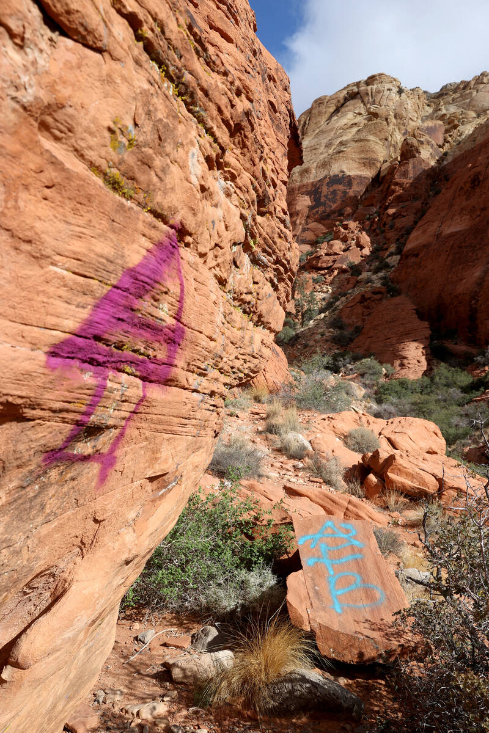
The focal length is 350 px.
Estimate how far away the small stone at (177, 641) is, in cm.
303.1
